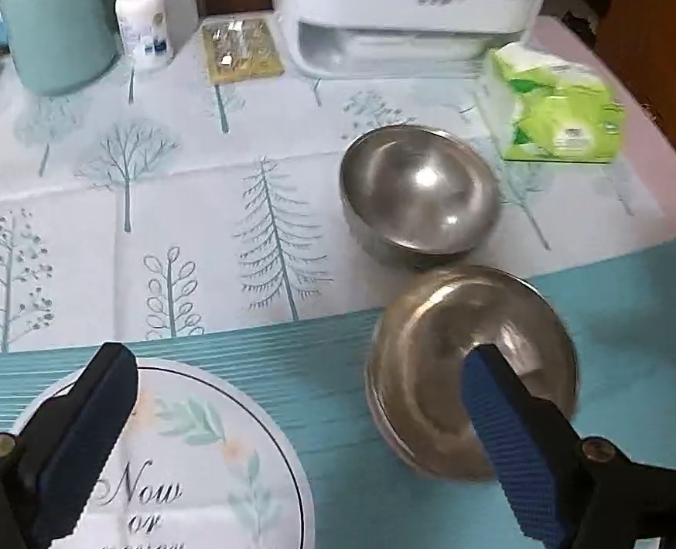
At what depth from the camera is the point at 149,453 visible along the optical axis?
0.825 feet

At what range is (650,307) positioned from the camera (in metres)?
0.34

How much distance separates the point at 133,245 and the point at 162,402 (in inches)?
4.67

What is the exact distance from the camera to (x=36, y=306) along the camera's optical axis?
0.935 ft

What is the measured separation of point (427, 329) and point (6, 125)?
0.42 m

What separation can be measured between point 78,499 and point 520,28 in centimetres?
47.7

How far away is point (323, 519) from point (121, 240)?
0.23 metres

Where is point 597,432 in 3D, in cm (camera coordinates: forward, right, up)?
(28.2, 18.0, -11.3)

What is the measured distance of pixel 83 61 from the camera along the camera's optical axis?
0.38 metres

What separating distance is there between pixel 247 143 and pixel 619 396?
35.5cm

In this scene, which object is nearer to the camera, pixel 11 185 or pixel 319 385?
pixel 319 385

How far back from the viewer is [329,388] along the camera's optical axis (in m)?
0.29

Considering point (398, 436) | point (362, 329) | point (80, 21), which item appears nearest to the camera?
point (398, 436)

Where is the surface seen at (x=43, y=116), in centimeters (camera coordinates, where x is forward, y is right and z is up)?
(37.6, -28.2, 14.7)

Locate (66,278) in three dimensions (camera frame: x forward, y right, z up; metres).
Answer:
(0.299, -0.192, -0.007)

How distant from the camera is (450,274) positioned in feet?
0.84

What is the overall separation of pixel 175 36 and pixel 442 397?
41.7cm

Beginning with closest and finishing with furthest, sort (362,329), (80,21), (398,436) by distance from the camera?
(398,436) → (362,329) → (80,21)

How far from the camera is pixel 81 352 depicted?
0.28m

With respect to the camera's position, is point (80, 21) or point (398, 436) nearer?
point (398, 436)

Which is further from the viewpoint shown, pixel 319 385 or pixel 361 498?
pixel 319 385

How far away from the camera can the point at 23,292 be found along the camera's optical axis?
0.948 feet

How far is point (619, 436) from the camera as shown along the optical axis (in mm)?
281
